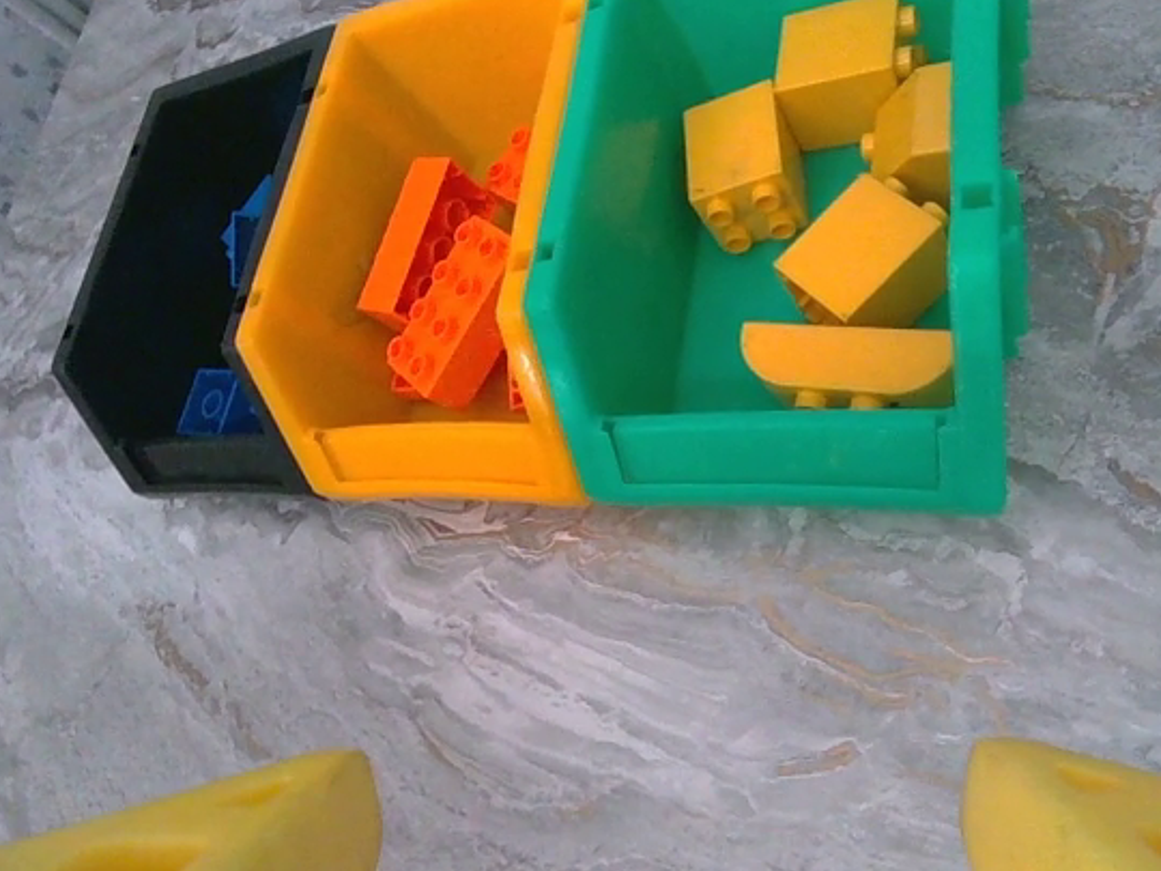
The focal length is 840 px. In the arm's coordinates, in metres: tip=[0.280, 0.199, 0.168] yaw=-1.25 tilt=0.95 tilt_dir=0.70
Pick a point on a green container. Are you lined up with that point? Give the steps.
Green container: pixel (637, 304)
Going straight down, the gripper lands at: (942, 805)
Gap right in the picture ≈ -0.062 m
Gap up in the picture ≈ 0.148 m
Picture right, in the arm's axes = (cos(yaw), sin(yaw)) = (cos(-1.25), sin(-1.25)) = (0.315, -0.949)
Picture up, in the arm's axes = (-sin(yaw), cos(yaw)) = (0.949, 0.315)
Move = gap right × picture right + gap up × picture up = -0.062 × (0.315, -0.949) + 0.148 × (0.949, 0.315) = (0.121, 0.105) m
Goal = tip + move = (0.280, 0.199) + (0.121, 0.105) = (0.401, 0.304) m
Distance to move = √(0.121² + 0.105²) = 0.160 m
Lined up (within 0.02 m)? 0.160 ≥ 0.02, so no
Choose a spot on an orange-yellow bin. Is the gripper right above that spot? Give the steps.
Orange-yellow bin: pixel (450, 67)
Going straight down, the gripper lands at: (942, 805)
Gap right in the picture ≈ -0.133 m
Gap up in the picture ≈ 0.270 m
Picture right, in the arm's axes = (cos(yaw), sin(yaw)) = (cos(-1.25), sin(-1.25)) = (0.315, -0.949)
Picture up, in the arm's axes = (-sin(yaw), cos(yaw)) = (0.949, 0.315)
Move = gap right × picture right + gap up × picture up = -0.133 × (0.315, -0.949) + 0.270 × (0.949, 0.315) = (0.214, 0.211) m
Goal = tip + move = (0.280, 0.199) + (0.214, 0.211) = (0.494, 0.410) m
Distance to move = √(0.214² + 0.211²) = 0.301 m
Lined up (within 0.02 m)? 0.301 ≥ 0.02, so no
